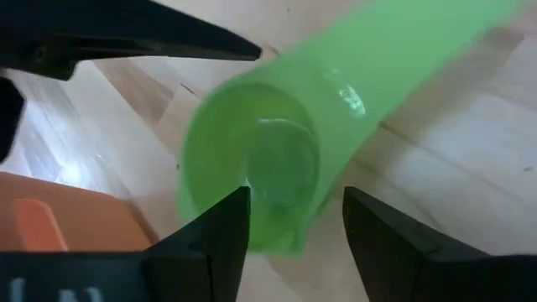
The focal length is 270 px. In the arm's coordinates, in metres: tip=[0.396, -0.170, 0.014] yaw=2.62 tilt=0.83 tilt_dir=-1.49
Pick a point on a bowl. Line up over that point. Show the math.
Bowl: at (277, 159)
Spot straight below the gripper: (308, 202)
Gap right in the image ~ -0.014 m
Gap up in the image ~ 0.021 m
Image right, in the arm's axes = (cos(yaw), sin(yaw)) = (cos(2.62), sin(2.62)) = (-0.867, 0.498)
Image up, in the arm's axes = (-sin(yaw), cos(yaw)) = (-0.498, -0.867)
Move = gap right * image right + gap up * image up = -0.014 * (-0.867, 0.498) + 0.021 * (-0.498, -0.867) = (0.002, -0.025) m
New position = tip + move = (0.396, -0.170) + (0.002, -0.025) = (0.398, -0.195) m
Length of the move = sqrt(0.002**2 + (-0.025)**2) = 0.025 m
Lined up before moving (within 0.02 m)? 0.025 >= 0.02, so no
